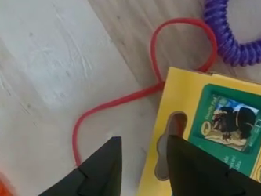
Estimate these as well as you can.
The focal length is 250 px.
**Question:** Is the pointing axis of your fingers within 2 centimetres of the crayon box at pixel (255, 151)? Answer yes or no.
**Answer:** No

